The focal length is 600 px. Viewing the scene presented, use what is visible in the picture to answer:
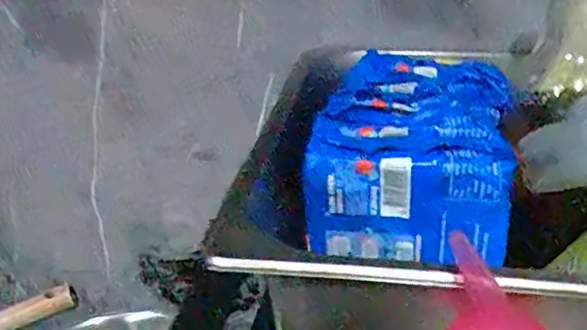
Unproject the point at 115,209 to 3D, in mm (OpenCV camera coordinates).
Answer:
(-200, 50, 681)

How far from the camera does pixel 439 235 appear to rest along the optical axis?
38.0 centimetres

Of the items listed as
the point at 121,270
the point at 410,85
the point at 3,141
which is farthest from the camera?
the point at 121,270

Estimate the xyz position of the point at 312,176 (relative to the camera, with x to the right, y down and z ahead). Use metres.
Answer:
(0.012, 0.007, 0.384)

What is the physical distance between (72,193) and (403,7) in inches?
15.79

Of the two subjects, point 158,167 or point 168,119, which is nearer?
point 168,119

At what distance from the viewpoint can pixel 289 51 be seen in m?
0.48

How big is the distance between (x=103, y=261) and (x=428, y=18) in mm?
479

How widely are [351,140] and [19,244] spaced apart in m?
0.50

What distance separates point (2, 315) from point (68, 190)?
0.16 meters

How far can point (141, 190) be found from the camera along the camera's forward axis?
0.66 m

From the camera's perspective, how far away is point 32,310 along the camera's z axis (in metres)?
0.68

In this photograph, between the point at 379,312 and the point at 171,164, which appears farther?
the point at 171,164

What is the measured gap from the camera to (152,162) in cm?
62.1

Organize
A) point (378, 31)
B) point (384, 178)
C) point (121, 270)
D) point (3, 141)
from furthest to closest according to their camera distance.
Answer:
point (121, 270) → point (3, 141) → point (378, 31) → point (384, 178)

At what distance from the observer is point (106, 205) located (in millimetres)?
676

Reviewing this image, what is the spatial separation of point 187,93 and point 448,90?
0.24 metres

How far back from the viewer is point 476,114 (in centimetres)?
40.5

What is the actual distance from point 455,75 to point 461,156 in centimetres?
12.3

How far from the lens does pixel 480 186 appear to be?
14.45 inches

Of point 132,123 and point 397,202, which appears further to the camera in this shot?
point 132,123

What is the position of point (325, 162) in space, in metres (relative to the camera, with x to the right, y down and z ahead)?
(0.020, -0.002, 0.376)

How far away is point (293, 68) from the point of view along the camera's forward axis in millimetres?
497
